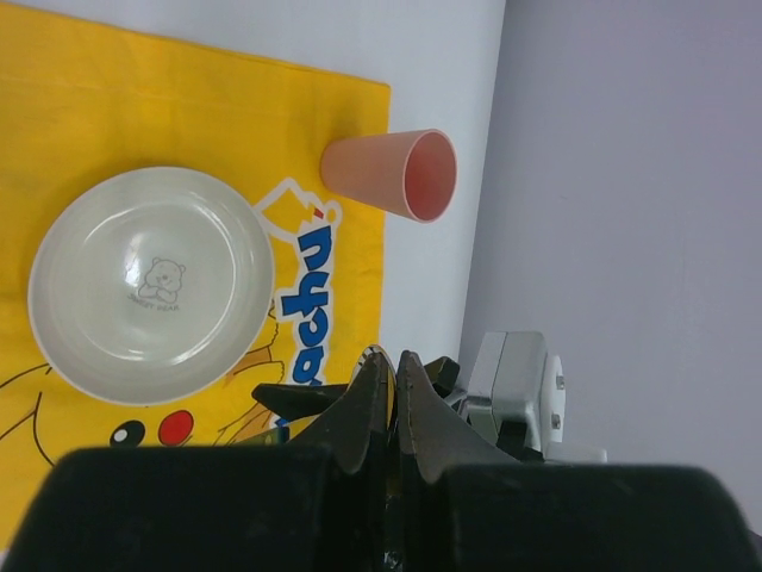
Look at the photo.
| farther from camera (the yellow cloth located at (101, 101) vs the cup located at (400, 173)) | cup |
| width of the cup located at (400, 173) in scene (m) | 0.07 |
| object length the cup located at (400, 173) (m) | 0.14 |
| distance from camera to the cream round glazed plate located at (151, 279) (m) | 0.39 |
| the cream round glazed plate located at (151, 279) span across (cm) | 20 |
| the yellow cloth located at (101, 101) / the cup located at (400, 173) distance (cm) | 23 |
